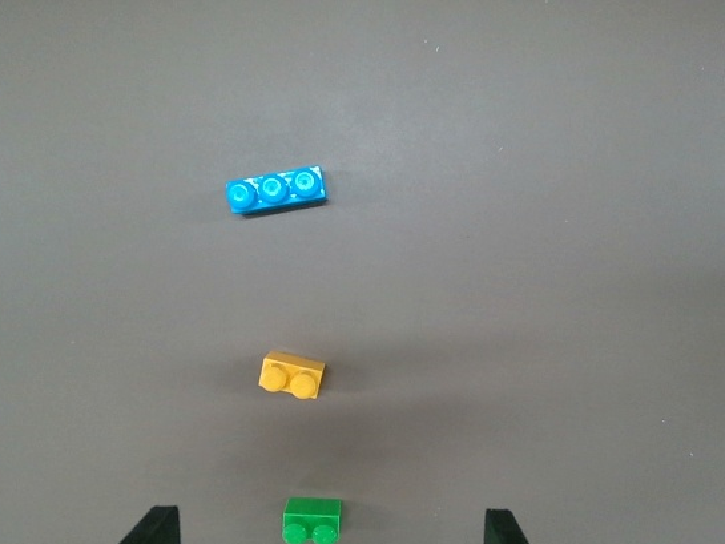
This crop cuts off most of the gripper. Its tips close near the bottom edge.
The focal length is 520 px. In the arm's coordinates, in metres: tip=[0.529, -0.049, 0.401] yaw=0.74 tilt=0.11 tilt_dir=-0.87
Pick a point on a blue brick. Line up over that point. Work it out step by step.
Blue brick: at (299, 186)
Spot straight below the gripper: (359, 307)
Offset right in the image ≈ -0.054 m
Offset up in the image ≈ 0.126 m
Image right, in the arm's axes = (cos(yaw), sin(yaw)) = (cos(0.74), sin(0.74)) = (0.738, 0.674)
Image up, in the arm's axes = (-sin(yaw), cos(yaw)) = (-0.674, 0.738)
Move = offset right × image right + offset up × image up = -0.054 × (0.738, 0.674) + 0.126 × (-0.674, 0.738) = (-0.125, 0.057) m
Goal = tip + move = (0.529, -0.049) + (-0.125, 0.057) = (0.404, 0.008) m
Length of the move = √((-0.125)² + 0.057²) = 0.137 m
Lined up to begin with (within 0.02 m)? 0.137 ≥ 0.02, so no
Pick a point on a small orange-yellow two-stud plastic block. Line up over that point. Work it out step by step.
Small orange-yellow two-stud plastic block: at (297, 375)
Spot straight below the gripper: (359, 307)
Offset right in the image ≈ -0.064 m
Offset up in the image ≈ -0.061 m
Image right, in the arm's axes = (cos(yaw), sin(yaw)) = (cos(0.74), sin(0.74)) = (0.738, 0.674)
Image up, in the arm's axes = (-sin(yaw), cos(yaw)) = (-0.674, 0.738)
Move = offset right × image right + offset up × image up = -0.064 × (0.738, 0.674) + (-0.061) × (-0.674, 0.738) = (-0.006, -0.088) m
Goal = tip + move = (0.529, -0.049) + (-0.006, -0.088) = (0.523, -0.137) m
Length of the move = √((-0.006)² + (-0.088)²) = 0.088 m
Lined up to begin with (within 0.02 m)? 0.088 ≥ 0.02, so no
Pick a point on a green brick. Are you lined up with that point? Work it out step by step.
Green brick: at (307, 518)
Spot straight below the gripper: (359, 307)
Offset right in the image ≈ -0.061 m
Offset up in the image ≈ -0.227 m
Image right, in the arm's axes = (cos(yaw), sin(yaw)) = (cos(0.74), sin(0.74)) = (0.738, 0.674)
Image up, in the arm's axes = (-sin(yaw), cos(yaw)) = (-0.674, 0.738)
Move = offset right × image right + offset up × image up = -0.061 × (0.738, 0.674) + (-0.227) × (-0.674, 0.738) = (0.108, -0.209) m
Goal = tip + move = (0.529, -0.049) + (0.108, -0.209) = (0.637, -0.258) m
Length of the move = √(0.108² + (-0.209)²) = 0.235 m
Lined up (within 0.02 m)? 0.235 ≥ 0.02, so no
